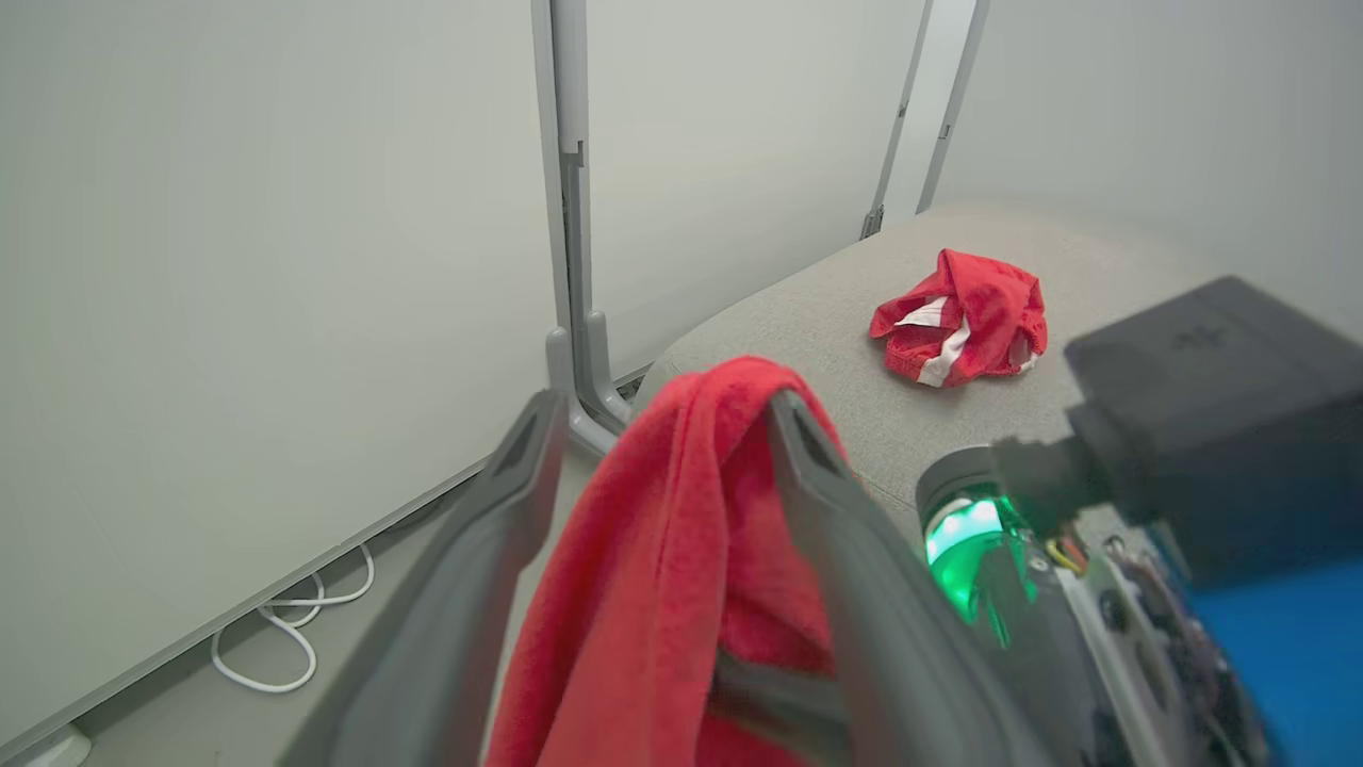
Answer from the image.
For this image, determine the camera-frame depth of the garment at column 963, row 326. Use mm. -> 460 millimetres.
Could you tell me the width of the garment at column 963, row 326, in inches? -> 7.2 inches.
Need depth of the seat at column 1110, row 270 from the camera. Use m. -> 0.753 metres.
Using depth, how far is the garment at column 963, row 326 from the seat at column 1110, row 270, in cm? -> 49.5 centimetres.
